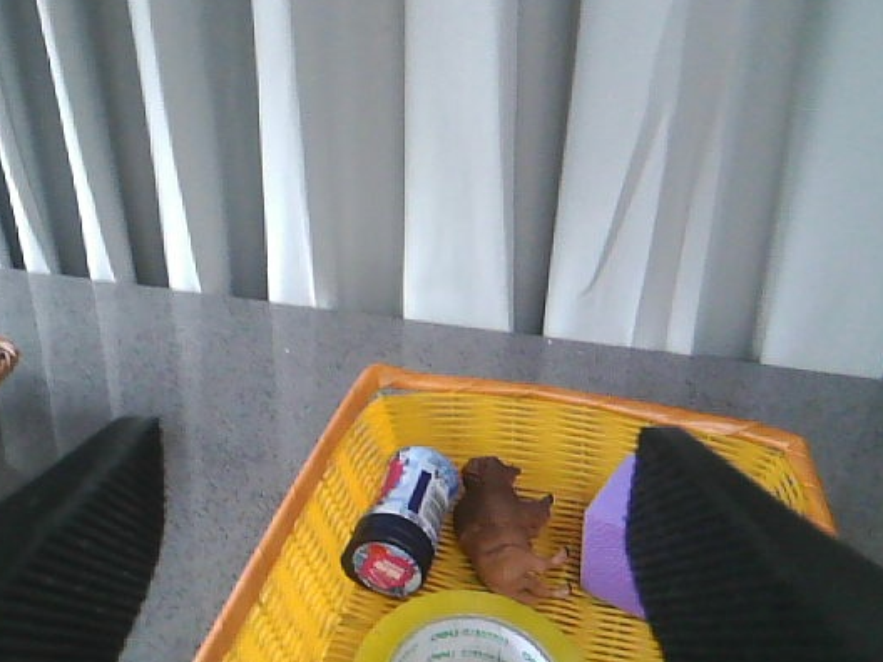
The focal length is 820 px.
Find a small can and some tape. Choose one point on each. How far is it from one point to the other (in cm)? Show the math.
Small can: at (388, 557), depth ≈ 44.9 cm
Tape: at (447, 637), depth ≈ 40.9 cm
Gap in the image plane ≈ 3.9 cm
Depth gap = 44.9 - 40.9 = 4.0 cm
Straight-line distance = √(gap in the image plane² + depth gap²) = √(3.9² + 4.0²) = 5.6 cm
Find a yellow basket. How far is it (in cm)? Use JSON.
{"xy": [295, 621], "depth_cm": 41.6}
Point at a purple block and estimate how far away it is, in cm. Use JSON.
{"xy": [607, 579], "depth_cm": 45.4}
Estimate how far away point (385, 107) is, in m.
0.698
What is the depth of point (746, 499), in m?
0.092
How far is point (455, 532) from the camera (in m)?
0.498
